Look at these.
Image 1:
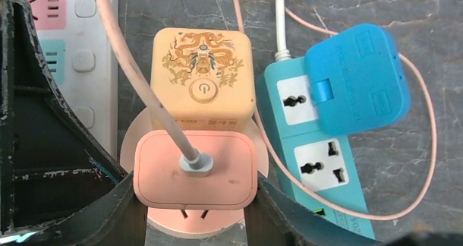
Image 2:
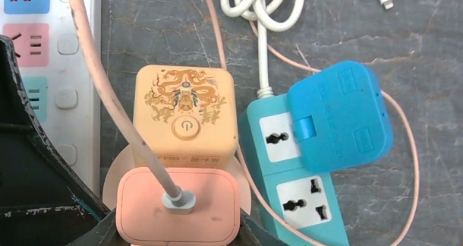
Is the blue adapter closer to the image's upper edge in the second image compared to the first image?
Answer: no
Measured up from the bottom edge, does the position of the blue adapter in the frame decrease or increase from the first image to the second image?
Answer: decrease
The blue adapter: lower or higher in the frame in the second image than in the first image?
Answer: lower
